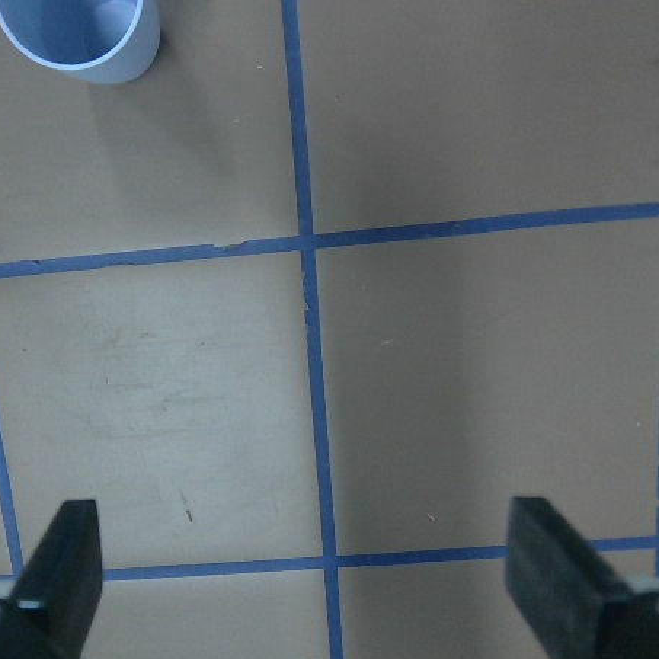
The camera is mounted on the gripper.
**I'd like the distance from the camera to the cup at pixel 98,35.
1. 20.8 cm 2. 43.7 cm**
2

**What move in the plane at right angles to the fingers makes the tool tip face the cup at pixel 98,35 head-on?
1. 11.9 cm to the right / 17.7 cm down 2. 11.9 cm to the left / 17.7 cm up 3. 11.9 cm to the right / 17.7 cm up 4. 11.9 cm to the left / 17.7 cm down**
2

